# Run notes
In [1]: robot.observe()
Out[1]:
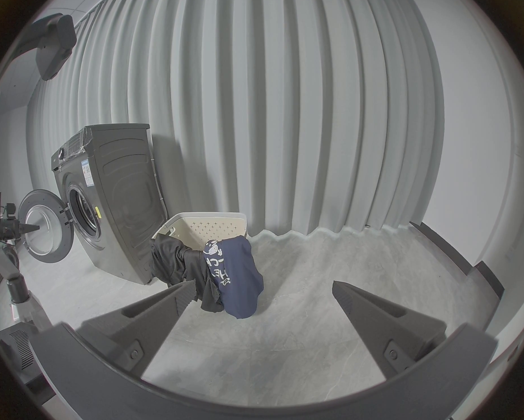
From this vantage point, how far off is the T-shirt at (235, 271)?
459 millimetres
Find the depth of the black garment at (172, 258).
460 millimetres
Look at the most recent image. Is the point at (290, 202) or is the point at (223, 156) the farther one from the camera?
The point at (290, 202)
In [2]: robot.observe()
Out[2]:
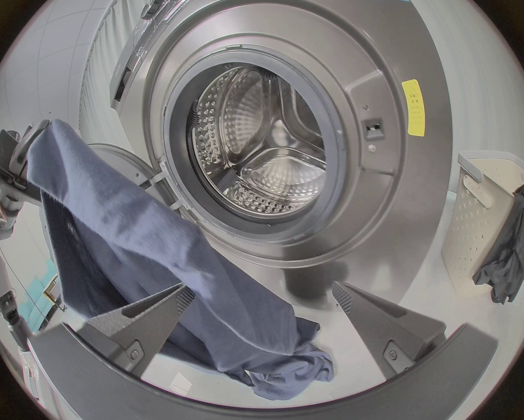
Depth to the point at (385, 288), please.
221 millimetres
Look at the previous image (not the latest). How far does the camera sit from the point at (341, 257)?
870 millimetres
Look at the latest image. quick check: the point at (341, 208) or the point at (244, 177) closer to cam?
The point at (341, 208)
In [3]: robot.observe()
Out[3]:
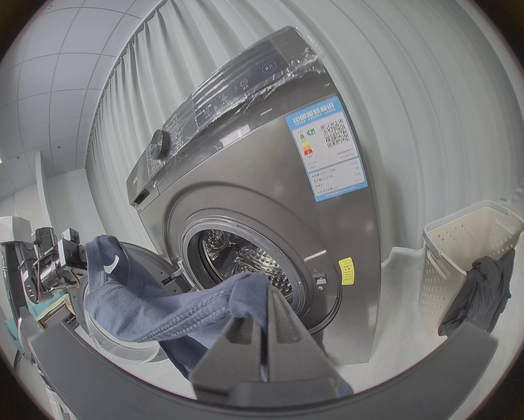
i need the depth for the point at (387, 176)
587 millimetres
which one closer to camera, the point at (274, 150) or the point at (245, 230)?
The point at (274, 150)
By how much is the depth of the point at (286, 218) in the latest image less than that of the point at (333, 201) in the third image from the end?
787 millimetres
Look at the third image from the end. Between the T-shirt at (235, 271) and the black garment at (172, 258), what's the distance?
236 millimetres
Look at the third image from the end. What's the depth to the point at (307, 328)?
499 millimetres
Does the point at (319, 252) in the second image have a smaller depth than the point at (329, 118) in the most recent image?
No
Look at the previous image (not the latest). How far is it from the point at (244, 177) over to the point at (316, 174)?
278 millimetres
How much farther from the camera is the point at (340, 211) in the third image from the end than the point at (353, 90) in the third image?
509 millimetres
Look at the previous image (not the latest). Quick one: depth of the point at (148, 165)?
277 millimetres
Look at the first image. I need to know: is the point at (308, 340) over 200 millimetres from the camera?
Yes
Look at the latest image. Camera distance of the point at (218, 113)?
174 millimetres
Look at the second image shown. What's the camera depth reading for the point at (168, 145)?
241 millimetres
